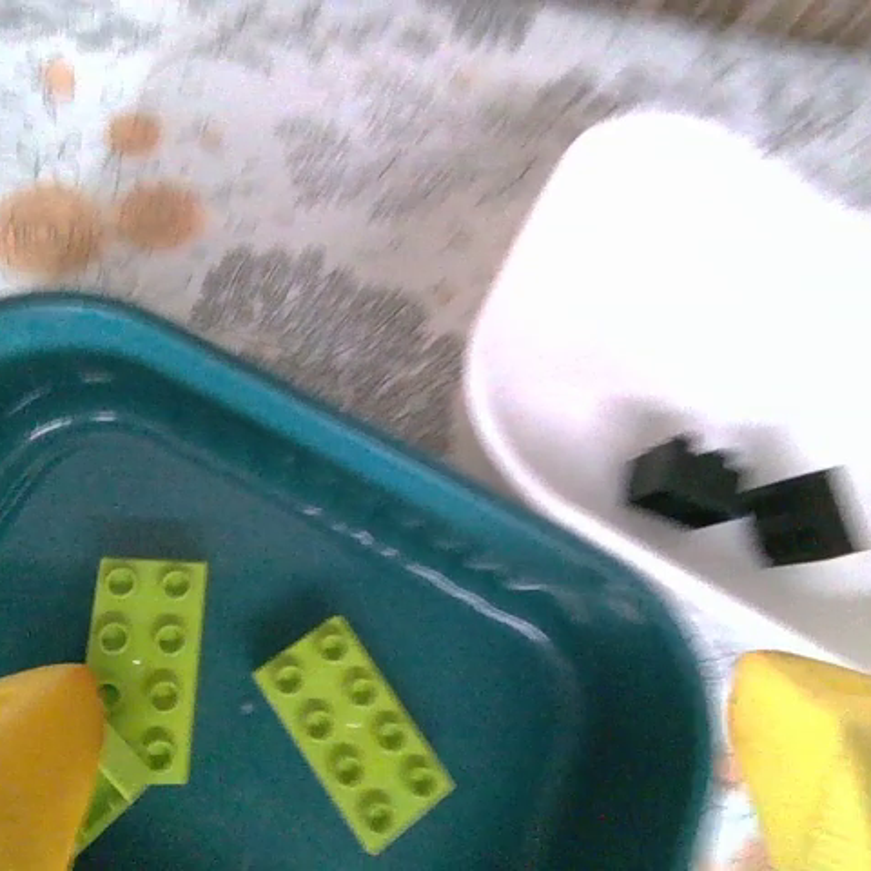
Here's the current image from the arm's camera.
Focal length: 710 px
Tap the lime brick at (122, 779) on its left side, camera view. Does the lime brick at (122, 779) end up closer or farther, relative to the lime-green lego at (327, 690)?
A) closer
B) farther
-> A
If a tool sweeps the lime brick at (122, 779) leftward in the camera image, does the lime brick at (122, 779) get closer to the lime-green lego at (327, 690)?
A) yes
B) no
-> B
